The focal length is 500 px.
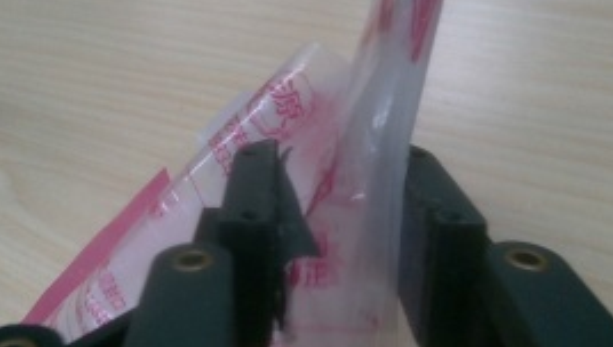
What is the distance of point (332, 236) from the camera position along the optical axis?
8.3 cm

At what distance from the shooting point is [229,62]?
0.292 m

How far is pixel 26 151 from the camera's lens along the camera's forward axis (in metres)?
0.254

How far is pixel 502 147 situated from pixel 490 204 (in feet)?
0.112

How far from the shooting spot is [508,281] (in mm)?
67

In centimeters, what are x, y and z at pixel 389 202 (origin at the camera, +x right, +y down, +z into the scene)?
(1.3, 0.5, 8.2)

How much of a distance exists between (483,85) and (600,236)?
0.096m

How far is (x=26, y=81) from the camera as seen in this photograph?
29.8 cm

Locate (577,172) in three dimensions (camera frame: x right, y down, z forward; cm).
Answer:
(11.6, -0.1, 21.8)

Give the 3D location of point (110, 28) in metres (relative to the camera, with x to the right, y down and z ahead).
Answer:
(-0.134, -0.100, 0.330)

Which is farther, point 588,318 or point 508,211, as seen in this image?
point 508,211

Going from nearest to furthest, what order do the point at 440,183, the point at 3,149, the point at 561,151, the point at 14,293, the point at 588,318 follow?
the point at 588,318 < the point at 440,183 < the point at 14,293 < the point at 561,151 < the point at 3,149

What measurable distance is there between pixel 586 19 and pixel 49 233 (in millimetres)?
309

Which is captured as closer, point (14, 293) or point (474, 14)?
point (14, 293)

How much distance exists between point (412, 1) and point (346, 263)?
0.142ft

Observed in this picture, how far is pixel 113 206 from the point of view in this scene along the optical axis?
0.738ft

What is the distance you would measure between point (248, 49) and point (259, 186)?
227 millimetres

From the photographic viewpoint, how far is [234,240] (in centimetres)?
7.5

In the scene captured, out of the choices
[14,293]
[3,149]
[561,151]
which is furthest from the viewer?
[3,149]

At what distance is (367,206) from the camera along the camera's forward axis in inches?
3.21

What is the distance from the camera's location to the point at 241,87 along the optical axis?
274 millimetres

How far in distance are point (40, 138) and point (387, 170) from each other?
0.239m
